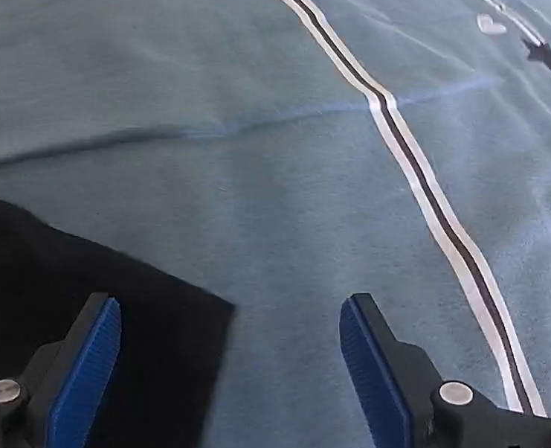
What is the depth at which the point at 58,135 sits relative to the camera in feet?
0.545

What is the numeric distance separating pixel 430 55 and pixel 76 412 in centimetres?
22.5

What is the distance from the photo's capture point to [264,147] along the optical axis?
0.587 feet

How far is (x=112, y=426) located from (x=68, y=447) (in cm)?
5.7

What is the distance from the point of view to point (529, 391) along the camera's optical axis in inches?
5.90

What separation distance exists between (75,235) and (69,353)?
0.244ft

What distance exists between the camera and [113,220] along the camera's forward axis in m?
0.155

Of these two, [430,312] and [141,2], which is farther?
[141,2]

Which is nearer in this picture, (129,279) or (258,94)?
(129,279)

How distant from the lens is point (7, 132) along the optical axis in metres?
0.163

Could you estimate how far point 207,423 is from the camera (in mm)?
131

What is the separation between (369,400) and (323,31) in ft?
0.600

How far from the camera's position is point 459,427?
0.070m

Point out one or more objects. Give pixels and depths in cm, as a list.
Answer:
- bedcover [301, 113]: 18.9 cm

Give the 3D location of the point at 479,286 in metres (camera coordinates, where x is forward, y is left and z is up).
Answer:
(0.166, -0.080, -0.026)

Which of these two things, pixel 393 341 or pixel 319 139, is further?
pixel 319 139

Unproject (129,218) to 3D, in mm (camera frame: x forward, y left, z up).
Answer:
(156, 52, 2)

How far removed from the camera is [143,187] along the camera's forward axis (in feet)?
0.533
